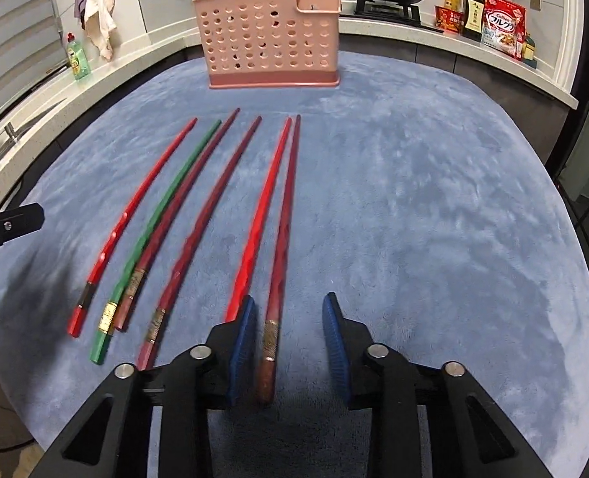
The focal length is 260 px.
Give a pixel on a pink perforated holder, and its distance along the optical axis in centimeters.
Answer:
(271, 37), 24.6 centimeters

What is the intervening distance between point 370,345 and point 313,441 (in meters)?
0.056

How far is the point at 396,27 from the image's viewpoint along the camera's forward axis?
463 millimetres

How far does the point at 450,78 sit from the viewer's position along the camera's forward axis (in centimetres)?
35.5

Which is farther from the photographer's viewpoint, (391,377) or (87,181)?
(87,181)

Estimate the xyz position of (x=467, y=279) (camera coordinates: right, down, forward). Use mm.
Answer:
(103, 24, 129)

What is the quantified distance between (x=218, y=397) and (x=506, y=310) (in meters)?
0.159

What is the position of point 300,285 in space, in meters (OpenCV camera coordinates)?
(0.003, 0.024, 0.136)

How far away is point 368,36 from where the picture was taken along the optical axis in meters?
0.512

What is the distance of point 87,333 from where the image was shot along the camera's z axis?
117 mm

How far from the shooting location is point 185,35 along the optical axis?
57.0 cm

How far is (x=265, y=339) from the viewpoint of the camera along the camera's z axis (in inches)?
4.59

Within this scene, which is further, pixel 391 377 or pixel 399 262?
pixel 399 262

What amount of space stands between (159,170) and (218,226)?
96mm

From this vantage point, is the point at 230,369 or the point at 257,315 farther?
the point at 257,315

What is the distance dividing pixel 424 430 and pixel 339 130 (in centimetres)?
23.4

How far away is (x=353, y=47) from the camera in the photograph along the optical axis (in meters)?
0.549

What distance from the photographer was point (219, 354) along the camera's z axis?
0.079 meters
